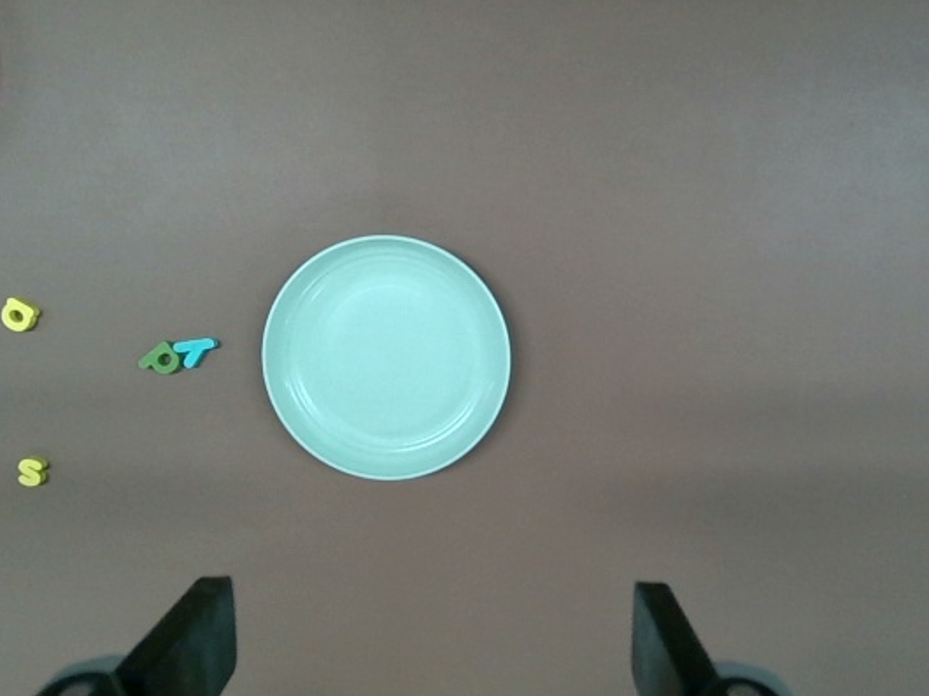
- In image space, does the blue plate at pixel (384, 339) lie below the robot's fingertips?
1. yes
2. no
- 2
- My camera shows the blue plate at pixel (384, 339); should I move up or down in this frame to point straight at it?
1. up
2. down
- 1
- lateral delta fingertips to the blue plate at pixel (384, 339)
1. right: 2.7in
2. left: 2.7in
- 2
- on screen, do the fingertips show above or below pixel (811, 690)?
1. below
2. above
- 2
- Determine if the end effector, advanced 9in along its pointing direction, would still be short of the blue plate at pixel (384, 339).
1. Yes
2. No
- 1
